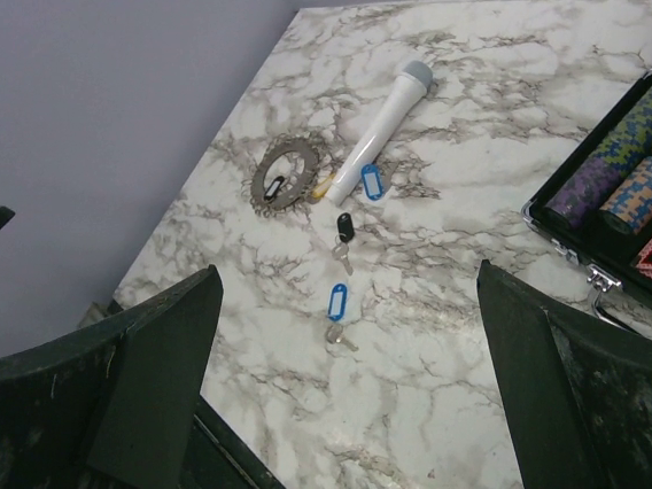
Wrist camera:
the blue-tagged key at pixel column 336, row 305 horizontal side vs hand: Left.
the blue-tagged key at pixel column 336, row 305 distance along gripper axis: 0.20 meters.
